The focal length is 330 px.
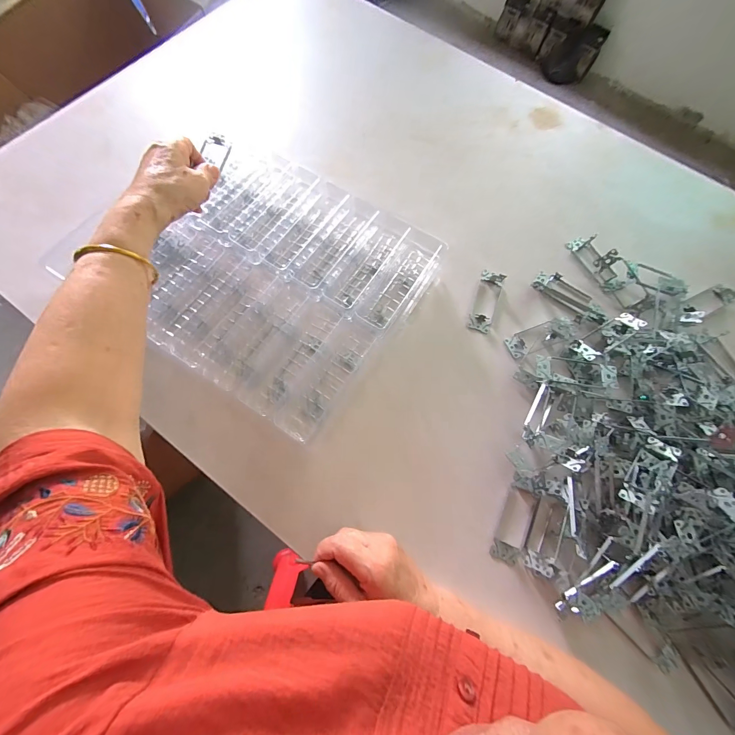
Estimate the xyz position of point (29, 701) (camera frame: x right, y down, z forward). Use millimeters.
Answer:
(-137, 135, 133)

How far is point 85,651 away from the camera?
0.153m

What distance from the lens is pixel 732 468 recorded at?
16.12 inches

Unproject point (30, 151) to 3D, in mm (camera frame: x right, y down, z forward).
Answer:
(-549, -352, 538)

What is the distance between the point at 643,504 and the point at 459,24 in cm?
231.5

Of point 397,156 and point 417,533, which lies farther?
point 397,156

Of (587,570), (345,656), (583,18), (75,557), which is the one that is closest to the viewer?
(75,557)

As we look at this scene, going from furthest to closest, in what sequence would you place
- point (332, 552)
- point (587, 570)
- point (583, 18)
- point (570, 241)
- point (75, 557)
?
point (583, 18) → point (570, 241) → point (587, 570) → point (332, 552) → point (75, 557)

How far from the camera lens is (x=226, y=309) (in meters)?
0.466

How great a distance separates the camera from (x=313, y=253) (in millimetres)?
482

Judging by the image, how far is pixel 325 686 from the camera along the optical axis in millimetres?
193

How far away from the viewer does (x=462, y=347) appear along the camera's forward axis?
479 millimetres

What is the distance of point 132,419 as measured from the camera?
306 millimetres

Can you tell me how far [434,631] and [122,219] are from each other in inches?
17.99

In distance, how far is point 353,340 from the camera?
445 millimetres

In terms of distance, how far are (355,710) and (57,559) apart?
0.634 feet

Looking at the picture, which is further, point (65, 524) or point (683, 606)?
point (683, 606)

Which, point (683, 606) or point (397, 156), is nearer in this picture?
point (683, 606)

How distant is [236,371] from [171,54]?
25.20 inches

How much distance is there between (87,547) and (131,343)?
18.3cm

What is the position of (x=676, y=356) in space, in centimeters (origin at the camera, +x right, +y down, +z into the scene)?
(42.3, -1.5, 45.0)

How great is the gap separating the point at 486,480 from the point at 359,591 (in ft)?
0.664

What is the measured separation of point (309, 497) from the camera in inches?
16.08
